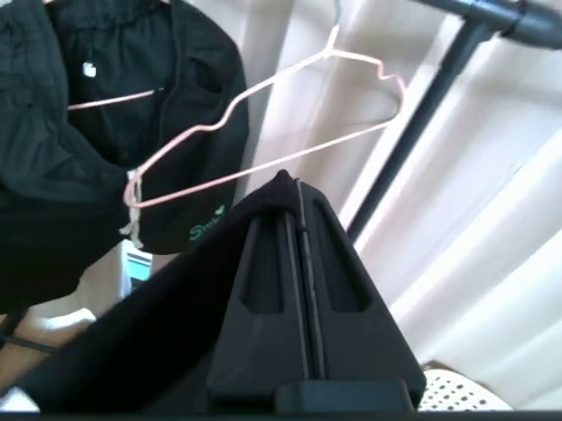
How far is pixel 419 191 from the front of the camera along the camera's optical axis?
2.555 feet

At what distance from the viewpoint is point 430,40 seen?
532 mm

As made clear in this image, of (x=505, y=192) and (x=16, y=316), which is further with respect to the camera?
(x=16, y=316)

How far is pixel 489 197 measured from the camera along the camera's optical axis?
2.267 ft

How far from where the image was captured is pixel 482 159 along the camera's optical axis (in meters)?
0.676

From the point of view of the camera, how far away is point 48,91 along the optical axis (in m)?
0.350

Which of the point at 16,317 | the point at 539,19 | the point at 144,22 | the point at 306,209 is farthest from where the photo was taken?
the point at 16,317

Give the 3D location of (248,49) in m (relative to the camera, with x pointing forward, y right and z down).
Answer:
(0.611, -0.051, -0.260)

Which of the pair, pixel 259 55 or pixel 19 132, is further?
pixel 259 55

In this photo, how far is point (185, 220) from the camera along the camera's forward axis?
702 millimetres

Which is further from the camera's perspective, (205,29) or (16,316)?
(16,316)

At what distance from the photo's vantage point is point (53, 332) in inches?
46.26

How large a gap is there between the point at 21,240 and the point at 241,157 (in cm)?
38.0

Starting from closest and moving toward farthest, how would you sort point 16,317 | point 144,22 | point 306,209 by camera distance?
point 306,209 → point 144,22 → point 16,317

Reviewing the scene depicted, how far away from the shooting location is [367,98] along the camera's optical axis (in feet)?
2.079

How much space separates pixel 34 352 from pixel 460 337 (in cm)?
122.6

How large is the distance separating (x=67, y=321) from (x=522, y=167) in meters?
1.318

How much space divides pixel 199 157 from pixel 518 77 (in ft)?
1.707

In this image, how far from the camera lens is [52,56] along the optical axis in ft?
1.112

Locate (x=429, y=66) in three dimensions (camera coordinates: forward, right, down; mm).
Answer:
(553, 213, -208)

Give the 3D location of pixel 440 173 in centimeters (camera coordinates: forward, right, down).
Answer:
(73.6, 30.6, -7.0)

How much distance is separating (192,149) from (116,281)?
599 mm

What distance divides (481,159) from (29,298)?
788 millimetres
